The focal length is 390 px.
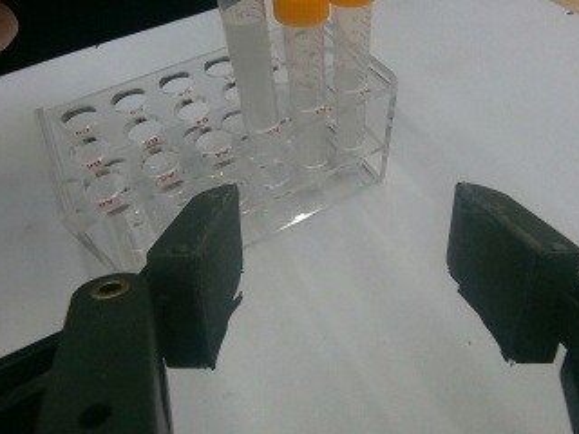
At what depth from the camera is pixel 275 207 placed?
21.8cm

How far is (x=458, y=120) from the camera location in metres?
0.263

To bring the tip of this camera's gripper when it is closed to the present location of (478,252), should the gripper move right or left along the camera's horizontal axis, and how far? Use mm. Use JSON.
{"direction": "right", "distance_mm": 27}

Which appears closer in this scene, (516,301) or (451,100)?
(516,301)

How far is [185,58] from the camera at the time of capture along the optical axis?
0.337m

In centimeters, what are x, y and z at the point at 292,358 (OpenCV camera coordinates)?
(0.2, 6.6, 18.2)

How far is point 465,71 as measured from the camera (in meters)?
0.293

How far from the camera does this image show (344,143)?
203 millimetres

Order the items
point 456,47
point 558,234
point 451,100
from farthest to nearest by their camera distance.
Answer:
1. point 456,47
2. point 451,100
3. point 558,234

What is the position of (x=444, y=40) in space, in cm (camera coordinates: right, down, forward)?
(13.0, -14.8, 32.0)

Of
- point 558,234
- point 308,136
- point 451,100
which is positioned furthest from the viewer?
point 451,100

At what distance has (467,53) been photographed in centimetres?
30.7

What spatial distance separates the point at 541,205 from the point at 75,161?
241mm

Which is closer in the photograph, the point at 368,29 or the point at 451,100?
the point at 368,29

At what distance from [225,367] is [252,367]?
0.042ft

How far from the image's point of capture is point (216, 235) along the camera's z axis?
0.285 feet

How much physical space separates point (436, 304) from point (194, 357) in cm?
14.4

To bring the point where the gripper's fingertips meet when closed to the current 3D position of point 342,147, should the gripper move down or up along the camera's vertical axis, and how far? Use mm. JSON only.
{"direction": "up", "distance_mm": 45}

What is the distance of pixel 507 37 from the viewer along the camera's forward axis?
1.033 feet

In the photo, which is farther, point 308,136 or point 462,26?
point 462,26

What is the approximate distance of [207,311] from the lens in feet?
0.261

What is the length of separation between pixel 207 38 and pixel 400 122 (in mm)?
195

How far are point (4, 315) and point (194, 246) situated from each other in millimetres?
194

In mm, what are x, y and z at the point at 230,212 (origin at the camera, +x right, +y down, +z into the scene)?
(-14, -1, 99)

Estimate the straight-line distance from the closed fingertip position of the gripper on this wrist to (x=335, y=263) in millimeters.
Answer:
99

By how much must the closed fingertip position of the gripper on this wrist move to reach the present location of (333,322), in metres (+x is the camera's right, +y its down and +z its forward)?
(0.005, 0.043, 0.079)

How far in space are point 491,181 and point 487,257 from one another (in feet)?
0.548
